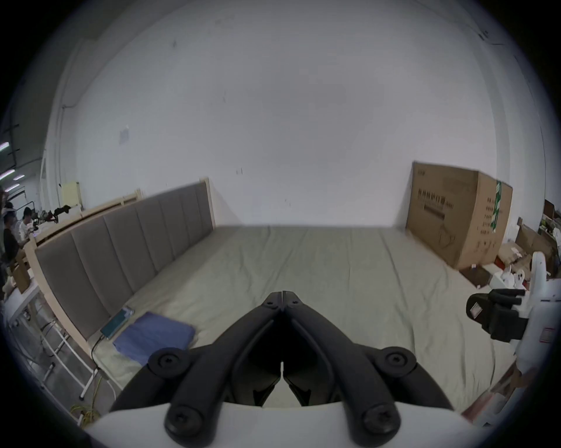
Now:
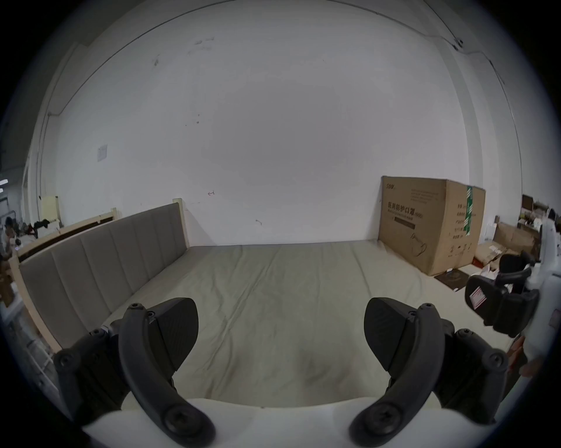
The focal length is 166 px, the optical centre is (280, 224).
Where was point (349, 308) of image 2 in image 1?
[379, 295]
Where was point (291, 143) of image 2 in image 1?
[322, 123]
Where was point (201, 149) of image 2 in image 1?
[229, 128]
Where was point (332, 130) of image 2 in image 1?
[364, 112]
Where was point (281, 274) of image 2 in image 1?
[311, 256]
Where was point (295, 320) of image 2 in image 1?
[326, 304]
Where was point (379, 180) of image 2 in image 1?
[410, 165]
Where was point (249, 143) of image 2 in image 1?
[279, 122]
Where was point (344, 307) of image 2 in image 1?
[375, 293]
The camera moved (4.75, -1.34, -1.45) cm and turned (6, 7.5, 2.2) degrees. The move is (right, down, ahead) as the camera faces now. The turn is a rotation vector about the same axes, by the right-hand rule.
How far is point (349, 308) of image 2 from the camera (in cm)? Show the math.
Match in image 1: (379, 295)
Lens distortion: too large to triangulate
Estimated depth: about 50.9 cm
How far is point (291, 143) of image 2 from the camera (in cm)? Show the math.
Match in image 1: (322, 123)
Lens distortion: too large to triangulate
Estimated depth: about 101.4 cm
